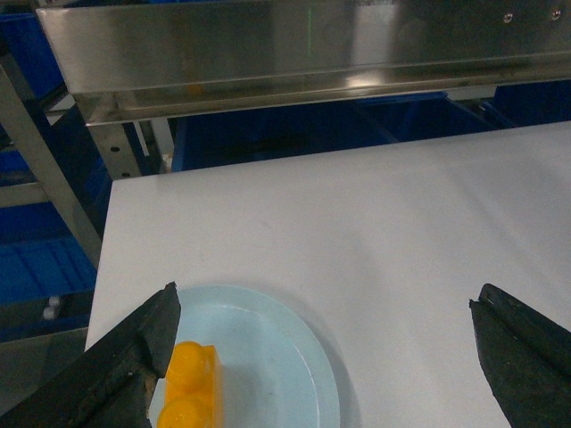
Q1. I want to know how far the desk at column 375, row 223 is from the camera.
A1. ~0.378 metres

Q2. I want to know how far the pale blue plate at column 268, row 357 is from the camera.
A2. ~0.264 metres

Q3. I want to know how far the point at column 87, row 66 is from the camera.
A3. ~0.306 metres

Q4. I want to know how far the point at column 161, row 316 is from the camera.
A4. ~0.090 metres

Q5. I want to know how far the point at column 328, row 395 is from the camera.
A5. ~0.243 metres

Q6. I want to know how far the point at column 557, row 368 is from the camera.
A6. ~0.071 metres

